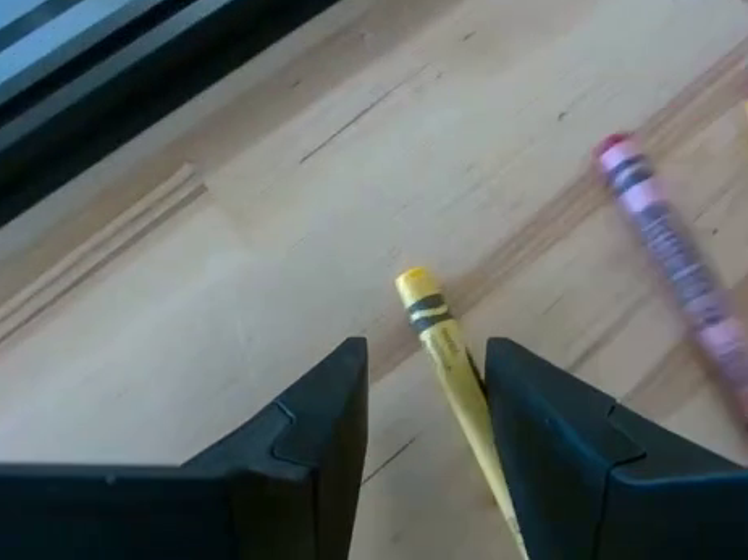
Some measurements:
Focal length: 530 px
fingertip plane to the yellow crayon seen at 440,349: 0.7 centimetres
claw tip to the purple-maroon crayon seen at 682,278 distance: 5.9 centimetres
